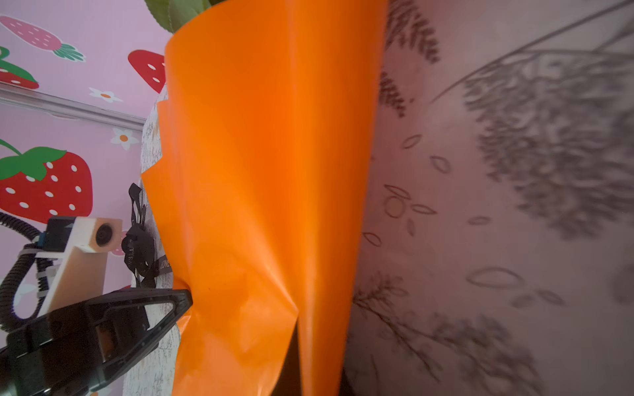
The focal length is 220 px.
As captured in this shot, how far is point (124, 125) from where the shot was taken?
0.64 metres

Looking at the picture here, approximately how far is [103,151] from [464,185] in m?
0.85

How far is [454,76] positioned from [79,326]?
0.969 ft

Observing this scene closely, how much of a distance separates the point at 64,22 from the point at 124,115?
1.073 ft

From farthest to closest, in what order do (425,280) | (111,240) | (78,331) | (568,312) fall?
(111,240)
(78,331)
(425,280)
(568,312)

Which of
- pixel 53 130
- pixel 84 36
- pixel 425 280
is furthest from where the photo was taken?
pixel 53 130

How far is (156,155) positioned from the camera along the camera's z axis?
43.6 centimetres

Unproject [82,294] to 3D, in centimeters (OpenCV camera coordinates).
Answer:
(-21.5, 8.9, 20.7)

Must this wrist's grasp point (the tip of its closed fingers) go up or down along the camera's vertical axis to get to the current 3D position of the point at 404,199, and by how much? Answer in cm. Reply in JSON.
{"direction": "up", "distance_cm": 4.8}

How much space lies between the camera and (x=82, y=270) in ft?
0.68

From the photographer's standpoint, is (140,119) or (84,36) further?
(140,119)

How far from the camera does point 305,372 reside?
0.203 feet

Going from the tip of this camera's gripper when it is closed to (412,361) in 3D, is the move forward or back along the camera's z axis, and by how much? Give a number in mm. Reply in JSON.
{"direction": "back", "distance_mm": 24}

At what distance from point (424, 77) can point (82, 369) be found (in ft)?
0.99

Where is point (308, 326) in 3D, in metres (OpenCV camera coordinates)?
(-0.002, 0.044, 0.078)

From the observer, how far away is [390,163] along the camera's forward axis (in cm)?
8.0

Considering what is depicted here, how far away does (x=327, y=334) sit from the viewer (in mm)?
75

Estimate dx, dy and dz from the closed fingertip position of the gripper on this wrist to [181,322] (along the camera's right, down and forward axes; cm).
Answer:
(-13.0, 7.1, 12.7)

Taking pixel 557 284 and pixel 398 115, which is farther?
pixel 398 115

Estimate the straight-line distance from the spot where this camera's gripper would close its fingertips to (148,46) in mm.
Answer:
503

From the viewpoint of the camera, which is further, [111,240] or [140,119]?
[140,119]

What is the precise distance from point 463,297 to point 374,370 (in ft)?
0.14

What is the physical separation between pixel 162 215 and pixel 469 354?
267mm

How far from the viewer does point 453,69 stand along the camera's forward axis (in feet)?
0.22

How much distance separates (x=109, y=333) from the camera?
0.20m

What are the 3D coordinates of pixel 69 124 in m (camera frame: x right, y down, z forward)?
(-0.637, -0.167, 0.579)

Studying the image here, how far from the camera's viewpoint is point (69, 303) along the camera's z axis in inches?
7.73
